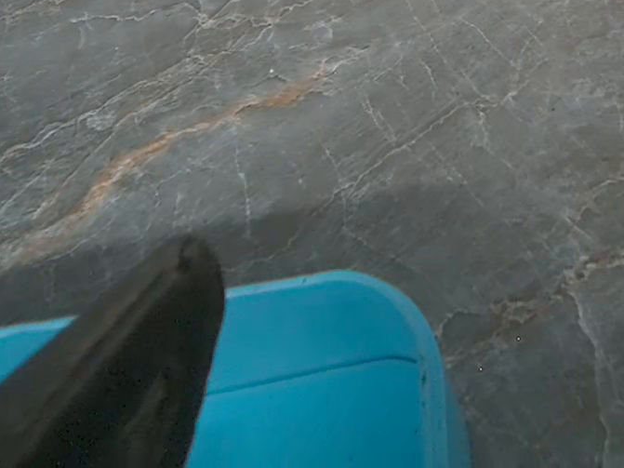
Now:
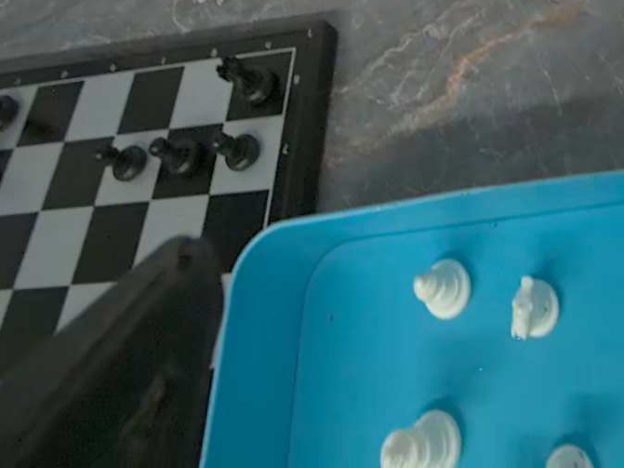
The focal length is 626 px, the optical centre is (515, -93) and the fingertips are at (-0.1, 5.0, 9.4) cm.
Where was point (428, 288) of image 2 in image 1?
out of view
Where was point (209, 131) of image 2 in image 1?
out of view
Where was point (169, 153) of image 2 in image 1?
out of view
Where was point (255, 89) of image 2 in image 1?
out of view
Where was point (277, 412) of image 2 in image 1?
out of view
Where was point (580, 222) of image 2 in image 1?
[233, 417]
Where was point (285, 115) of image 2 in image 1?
out of view
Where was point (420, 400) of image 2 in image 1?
out of view
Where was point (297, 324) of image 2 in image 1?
out of view
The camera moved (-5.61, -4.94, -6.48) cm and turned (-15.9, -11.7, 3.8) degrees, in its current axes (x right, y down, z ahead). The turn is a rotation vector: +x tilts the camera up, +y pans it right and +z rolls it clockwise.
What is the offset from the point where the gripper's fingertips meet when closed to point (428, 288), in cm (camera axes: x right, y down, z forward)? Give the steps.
Match in image 1: out of view, so can't triangulate
Estimated depth ≈ 24.3 cm
Right of the camera ≈ -3.4 cm
Down from the camera ≈ 13.9 cm
Offset = (right, down, depth) - fingertips = (-3.4, 13.9, 24.3) - (-0.1, 5.0, 9.4) = (-3.3, 8.9, 14.9) cm
Would closing now pinch that exact spot? no
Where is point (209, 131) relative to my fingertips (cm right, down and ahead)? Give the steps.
Match in image 1: out of view, so can't triangulate
Estimated depth ≈ 31.0 cm
Right of the camera ≈ -15.1 cm
Down from the camera ≈ 10.4 cm
Offset = (right, down, depth) - fingertips = (-15.1, 10.4, 31.0) - (-0.1, 5.0, 9.4) = (-15.0, 5.4, 21.6) cm
Would closing now pinch that exact spot? no
